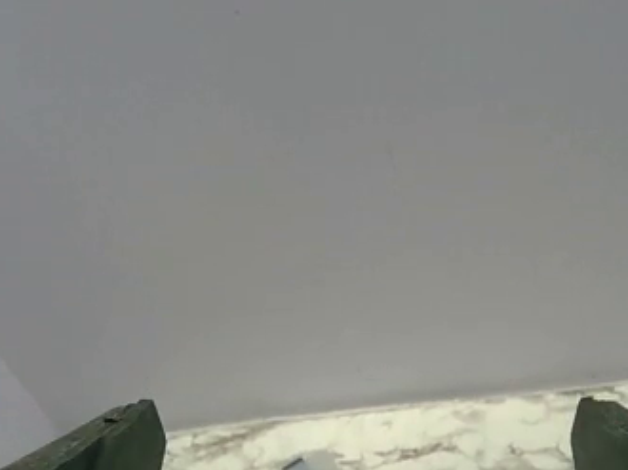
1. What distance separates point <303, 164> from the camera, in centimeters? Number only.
78.6
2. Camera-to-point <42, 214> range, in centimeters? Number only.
92.9
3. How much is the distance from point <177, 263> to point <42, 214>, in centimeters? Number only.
17.0
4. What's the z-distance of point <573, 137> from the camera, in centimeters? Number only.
68.3
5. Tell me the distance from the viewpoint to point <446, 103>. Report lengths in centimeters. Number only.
70.4
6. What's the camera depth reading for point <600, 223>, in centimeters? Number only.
72.0
